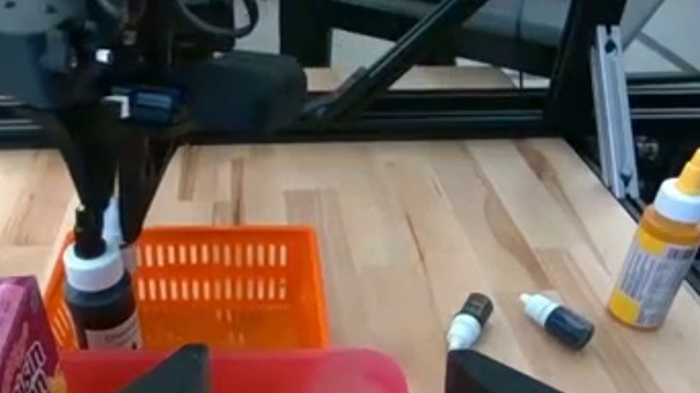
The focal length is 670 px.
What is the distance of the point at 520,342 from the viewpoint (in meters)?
0.422

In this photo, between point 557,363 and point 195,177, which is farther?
point 195,177

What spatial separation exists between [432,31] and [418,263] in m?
0.218

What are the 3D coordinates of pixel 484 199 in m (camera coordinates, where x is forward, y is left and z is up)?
(0.563, -0.108, -0.004)

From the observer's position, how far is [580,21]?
61.5 centimetres

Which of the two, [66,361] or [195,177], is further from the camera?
[195,177]

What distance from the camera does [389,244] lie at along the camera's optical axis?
50.0cm

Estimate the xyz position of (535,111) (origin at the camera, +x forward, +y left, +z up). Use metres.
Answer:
(0.669, -0.174, 0.079)

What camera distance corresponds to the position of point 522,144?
2.127 ft

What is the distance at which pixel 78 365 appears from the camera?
0.294 metres

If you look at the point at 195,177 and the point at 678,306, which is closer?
the point at 678,306

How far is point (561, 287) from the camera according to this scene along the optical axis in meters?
0.472

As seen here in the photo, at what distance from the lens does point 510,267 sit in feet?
1.602

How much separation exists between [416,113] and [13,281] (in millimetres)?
470

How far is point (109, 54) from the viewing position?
274mm

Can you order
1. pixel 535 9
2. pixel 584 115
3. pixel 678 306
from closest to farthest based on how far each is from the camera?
pixel 678 306
pixel 584 115
pixel 535 9

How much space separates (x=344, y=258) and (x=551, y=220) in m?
0.175

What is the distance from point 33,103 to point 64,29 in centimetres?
3.4

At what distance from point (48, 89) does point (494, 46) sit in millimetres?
603

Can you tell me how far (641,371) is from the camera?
0.410 metres

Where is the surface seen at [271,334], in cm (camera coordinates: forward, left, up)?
(40.5, 4.9, -8.6)

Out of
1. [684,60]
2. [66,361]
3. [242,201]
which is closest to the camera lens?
[66,361]

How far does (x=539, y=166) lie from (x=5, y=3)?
469 millimetres
